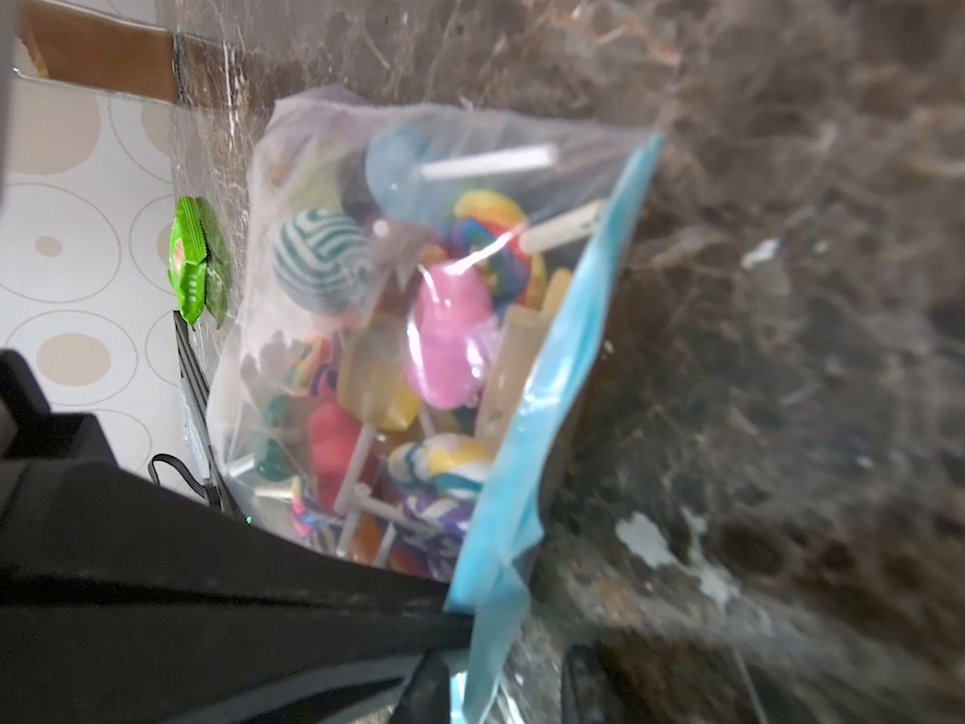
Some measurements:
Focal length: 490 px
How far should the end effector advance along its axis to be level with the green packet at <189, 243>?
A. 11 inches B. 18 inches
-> A
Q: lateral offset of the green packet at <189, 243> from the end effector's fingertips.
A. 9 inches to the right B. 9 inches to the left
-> B
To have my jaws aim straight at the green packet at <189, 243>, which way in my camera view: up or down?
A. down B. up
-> B
